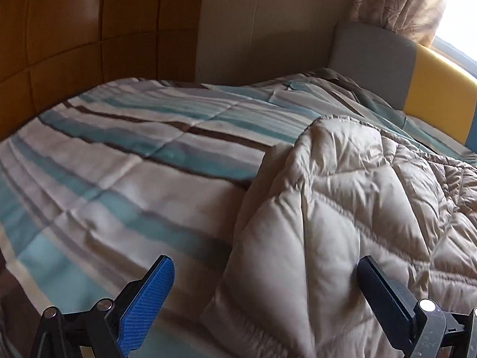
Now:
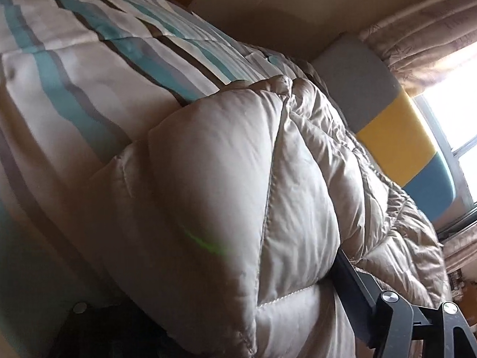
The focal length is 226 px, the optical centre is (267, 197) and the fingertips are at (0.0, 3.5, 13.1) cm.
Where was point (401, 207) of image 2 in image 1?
[460, 180]
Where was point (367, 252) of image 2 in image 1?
[432, 253]
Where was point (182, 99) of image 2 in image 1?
[237, 180]
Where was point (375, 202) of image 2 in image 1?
[424, 204]
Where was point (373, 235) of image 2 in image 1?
[432, 236]
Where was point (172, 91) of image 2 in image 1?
[226, 178]
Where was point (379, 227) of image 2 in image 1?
[435, 225]
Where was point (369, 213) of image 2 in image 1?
[422, 217]
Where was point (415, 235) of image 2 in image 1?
out of view
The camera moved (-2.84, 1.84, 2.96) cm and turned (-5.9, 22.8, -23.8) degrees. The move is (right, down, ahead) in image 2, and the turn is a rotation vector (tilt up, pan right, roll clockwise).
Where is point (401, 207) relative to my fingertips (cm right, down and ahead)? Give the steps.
Match in image 1: (460, 180)
Lens distortion: too large to triangulate
Estimated depth ≈ 23.2 cm
Right of the camera ≈ 15.7 cm
Down from the camera ≈ 1.1 cm
From the fingertips = (right, down, depth) − fingertips = (15.7, 1.1, 23.2) − (0.0, 3.5, 13.1) = (15.7, -2.4, 10.1) cm
Between the fingers? no
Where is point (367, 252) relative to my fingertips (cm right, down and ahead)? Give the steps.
Match in image 1: (432, 253)
Lens distortion: too large to triangulate
Estimated depth ≈ 14.2 cm
Right of the camera ≈ 6.9 cm
Down from the camera ≈ 3.8 cm
From the fingertips = (right, down, depth) − fingertips = (6.9, 3.8, 14.2) − (0.0, 3.5, 13.1) = (6.9, 0.3, 1.1) cm
Between the fingers? no
